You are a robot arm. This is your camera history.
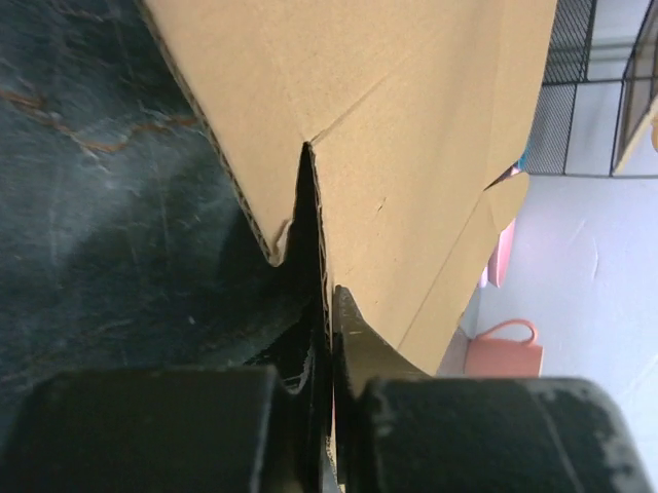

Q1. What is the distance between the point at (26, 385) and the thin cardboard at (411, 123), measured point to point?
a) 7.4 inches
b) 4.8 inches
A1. a) 7.4 inches

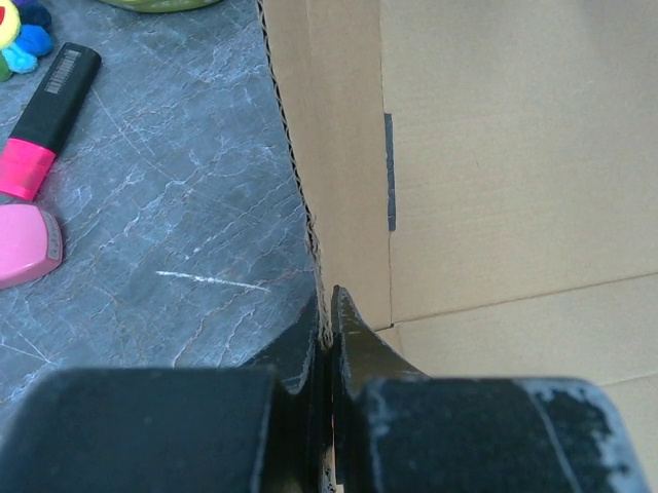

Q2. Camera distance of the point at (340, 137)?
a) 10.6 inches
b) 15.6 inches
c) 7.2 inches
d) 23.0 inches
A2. c) 7.2 inches

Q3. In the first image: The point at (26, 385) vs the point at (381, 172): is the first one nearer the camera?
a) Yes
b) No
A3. a) Yes

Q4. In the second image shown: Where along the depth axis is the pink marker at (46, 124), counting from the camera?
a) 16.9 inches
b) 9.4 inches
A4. b) 9.4 inches

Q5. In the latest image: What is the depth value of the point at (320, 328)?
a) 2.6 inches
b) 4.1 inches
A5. b) 4.1 inches

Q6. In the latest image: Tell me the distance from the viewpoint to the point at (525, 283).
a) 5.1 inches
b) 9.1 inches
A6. b) 9.1 inches

